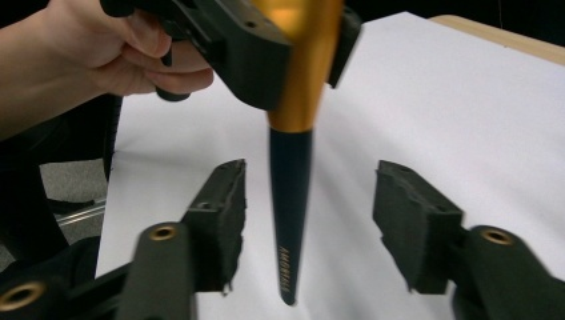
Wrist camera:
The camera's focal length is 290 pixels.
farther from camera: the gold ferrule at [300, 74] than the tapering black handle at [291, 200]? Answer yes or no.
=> no
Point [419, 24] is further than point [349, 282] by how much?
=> 292 mm
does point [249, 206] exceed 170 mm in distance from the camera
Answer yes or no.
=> yes
